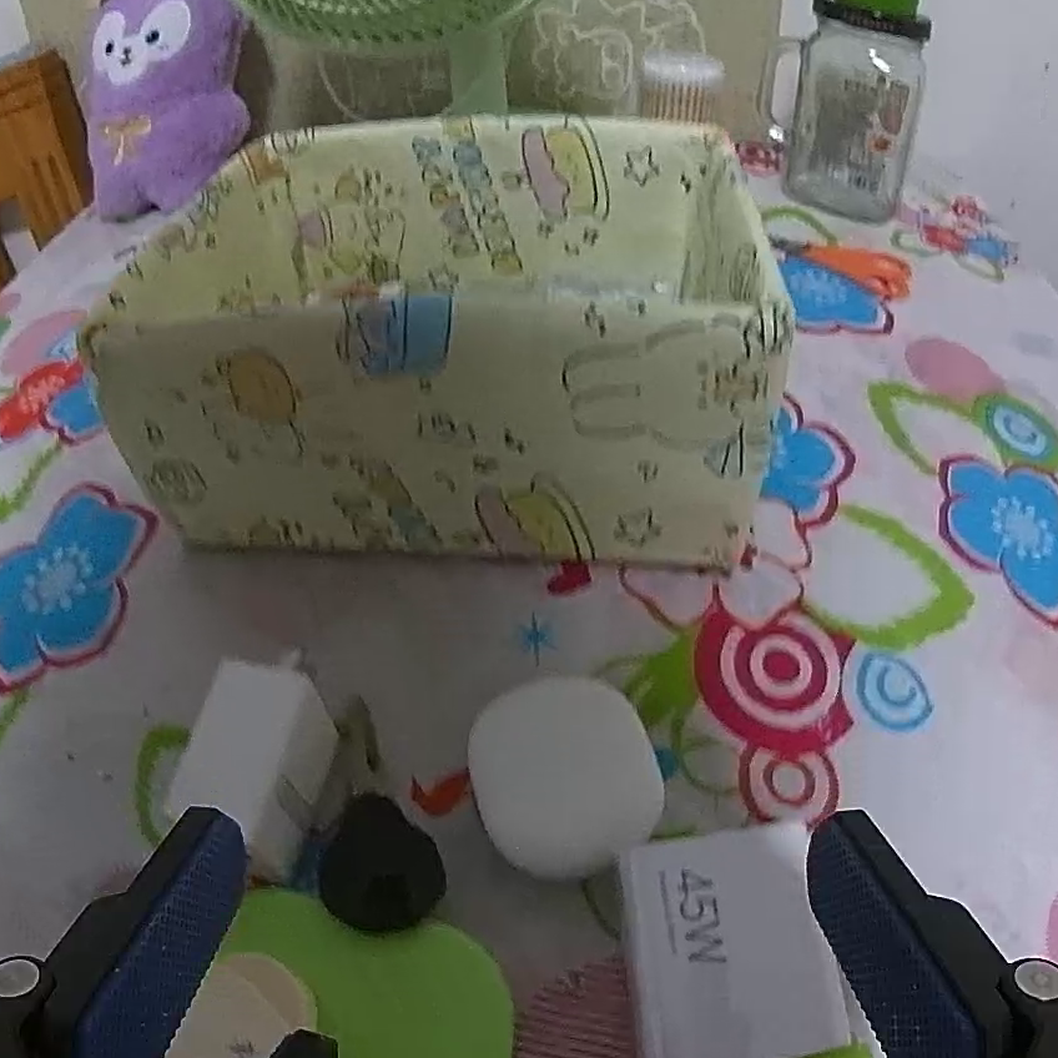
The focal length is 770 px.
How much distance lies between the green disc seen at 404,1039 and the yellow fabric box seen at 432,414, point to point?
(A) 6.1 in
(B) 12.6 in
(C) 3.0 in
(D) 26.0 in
A
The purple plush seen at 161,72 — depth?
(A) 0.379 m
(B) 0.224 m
A
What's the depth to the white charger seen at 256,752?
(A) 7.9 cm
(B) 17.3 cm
B
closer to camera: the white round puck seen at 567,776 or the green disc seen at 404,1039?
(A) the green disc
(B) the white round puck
A
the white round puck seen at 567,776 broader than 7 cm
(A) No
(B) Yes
A
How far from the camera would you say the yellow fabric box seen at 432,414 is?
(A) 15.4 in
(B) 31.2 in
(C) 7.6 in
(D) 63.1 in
C
